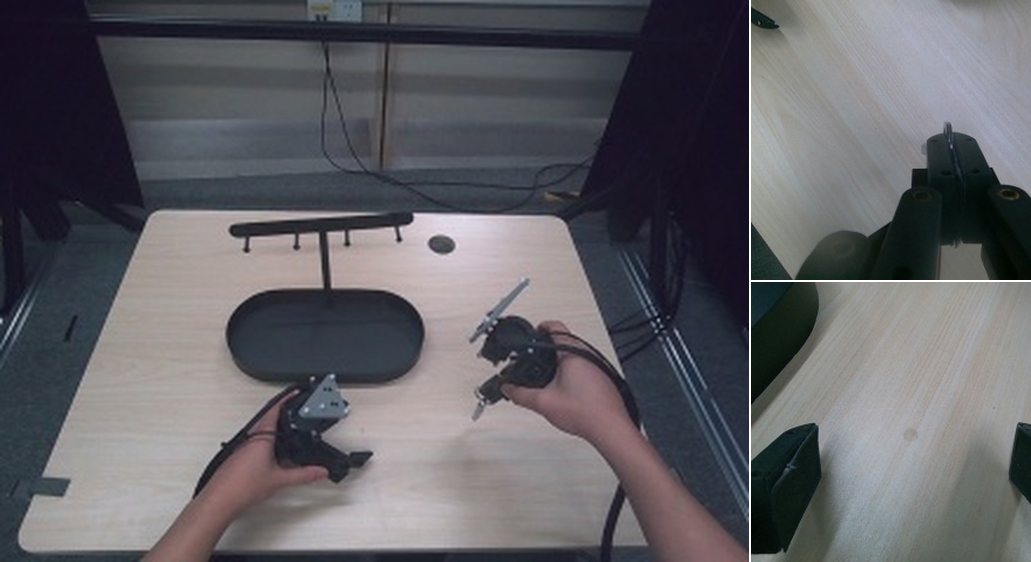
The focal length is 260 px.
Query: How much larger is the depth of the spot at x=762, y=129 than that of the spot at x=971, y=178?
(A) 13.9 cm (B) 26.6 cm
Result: (A) 13.9 cm
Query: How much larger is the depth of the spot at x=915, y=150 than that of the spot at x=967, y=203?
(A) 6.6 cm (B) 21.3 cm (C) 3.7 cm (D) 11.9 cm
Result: (D) 11.9 cm
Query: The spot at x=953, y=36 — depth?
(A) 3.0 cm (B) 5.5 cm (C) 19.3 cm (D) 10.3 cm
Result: (C) 19.3 cm
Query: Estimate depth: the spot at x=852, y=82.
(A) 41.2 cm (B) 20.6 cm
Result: (B) 20.6 cm
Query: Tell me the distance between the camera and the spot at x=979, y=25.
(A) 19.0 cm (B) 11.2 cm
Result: (A) 19.0 cm
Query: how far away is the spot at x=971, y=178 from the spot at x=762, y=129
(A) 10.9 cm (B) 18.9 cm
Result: (B) 18.9 cm
